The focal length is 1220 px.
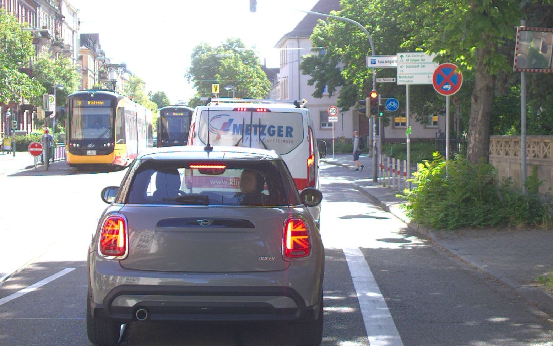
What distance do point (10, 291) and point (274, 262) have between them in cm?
457

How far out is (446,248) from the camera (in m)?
18.3

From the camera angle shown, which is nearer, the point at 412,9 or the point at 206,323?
the point at 206,323

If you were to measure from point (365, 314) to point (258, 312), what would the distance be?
269 centimetres

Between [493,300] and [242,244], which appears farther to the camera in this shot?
[493,300]

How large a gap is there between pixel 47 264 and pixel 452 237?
24.4ft

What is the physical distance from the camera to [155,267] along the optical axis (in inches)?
328

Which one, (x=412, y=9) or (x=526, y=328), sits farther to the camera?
(x=412, y=9)

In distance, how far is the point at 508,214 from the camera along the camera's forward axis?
19880mm

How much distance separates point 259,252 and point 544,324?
3.42 metres

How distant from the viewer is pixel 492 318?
10.9 metres

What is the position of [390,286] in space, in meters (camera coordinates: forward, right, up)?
(12.96, 1.21, -1.20)

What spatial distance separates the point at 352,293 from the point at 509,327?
2112 millimetres

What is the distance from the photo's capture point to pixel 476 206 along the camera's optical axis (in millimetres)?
20272

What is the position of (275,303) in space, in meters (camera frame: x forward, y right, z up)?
(8.27, -0.01, -0.88)

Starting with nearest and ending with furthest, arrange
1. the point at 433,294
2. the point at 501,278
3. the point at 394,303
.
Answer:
1. the point at 394,303
2. the point at 433,294
3. the point at 501,278

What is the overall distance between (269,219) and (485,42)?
1345cm

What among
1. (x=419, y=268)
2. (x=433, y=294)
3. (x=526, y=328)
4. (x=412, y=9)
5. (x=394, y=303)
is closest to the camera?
(x=526, y=328)

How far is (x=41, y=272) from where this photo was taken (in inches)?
534

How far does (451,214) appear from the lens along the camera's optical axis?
20281 millimetres

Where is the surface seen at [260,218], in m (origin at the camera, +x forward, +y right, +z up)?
(8.42, -0.11, -0.32)

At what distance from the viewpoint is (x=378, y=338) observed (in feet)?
30.7

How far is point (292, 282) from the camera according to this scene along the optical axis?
27.2ft
